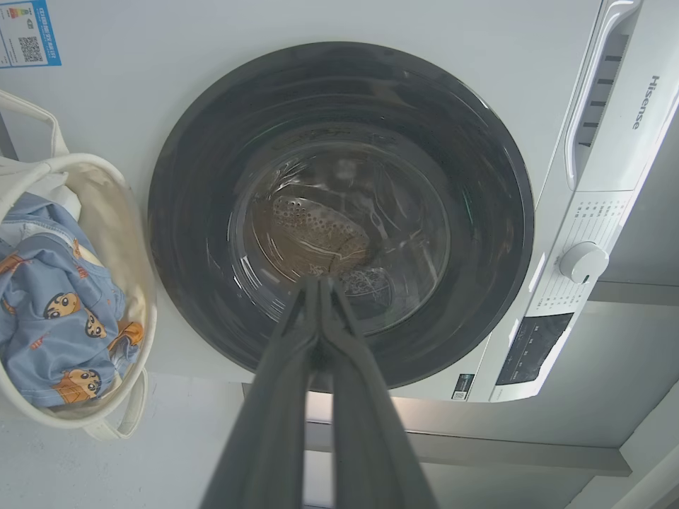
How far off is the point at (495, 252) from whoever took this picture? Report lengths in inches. 17.1 in
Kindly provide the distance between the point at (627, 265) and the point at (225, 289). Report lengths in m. 1.540 m
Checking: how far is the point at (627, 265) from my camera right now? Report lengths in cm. 134.9 cm
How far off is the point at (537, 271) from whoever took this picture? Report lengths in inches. 18.3 in
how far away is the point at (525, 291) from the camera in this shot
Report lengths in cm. 47.9 cm
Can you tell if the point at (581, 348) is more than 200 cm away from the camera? no
